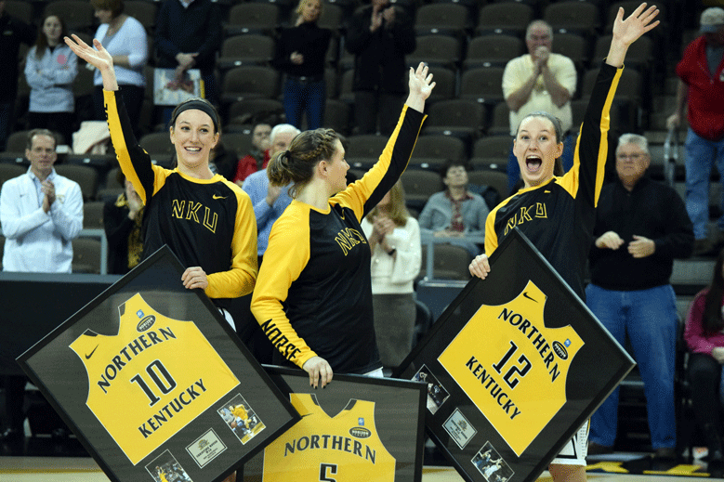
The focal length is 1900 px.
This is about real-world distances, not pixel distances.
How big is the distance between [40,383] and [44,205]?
18.4ft

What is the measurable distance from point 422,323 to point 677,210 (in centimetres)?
183

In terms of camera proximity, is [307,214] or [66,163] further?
[66,163]

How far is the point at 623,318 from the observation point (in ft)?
38.5

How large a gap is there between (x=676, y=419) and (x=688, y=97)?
392 cm

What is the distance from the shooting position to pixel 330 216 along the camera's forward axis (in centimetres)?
703

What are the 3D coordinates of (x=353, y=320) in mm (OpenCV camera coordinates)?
(-31, 292, 6938)

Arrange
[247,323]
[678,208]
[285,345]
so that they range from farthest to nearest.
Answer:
1. [678,208]
2. [247,323]
3. [285,345]

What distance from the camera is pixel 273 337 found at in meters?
6.68

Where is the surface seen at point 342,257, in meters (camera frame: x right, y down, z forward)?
(-0.07, 0.06, 6.84)

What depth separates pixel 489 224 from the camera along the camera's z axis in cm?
762

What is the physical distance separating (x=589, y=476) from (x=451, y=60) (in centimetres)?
994

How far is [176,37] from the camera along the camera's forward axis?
17434mm

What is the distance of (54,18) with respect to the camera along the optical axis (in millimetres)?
18119

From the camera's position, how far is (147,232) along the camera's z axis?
732 centimetres

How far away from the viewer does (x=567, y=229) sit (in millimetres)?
7169

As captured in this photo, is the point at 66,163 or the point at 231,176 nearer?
the point at 231,176

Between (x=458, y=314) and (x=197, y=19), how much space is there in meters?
10.7

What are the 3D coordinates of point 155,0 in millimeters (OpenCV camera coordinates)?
(-2454, -2863, 22573)

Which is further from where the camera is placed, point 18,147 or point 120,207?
point 18,147

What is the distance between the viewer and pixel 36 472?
10.2 m

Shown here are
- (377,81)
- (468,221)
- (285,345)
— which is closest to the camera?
(285,345)

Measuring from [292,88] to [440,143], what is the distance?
1505mm
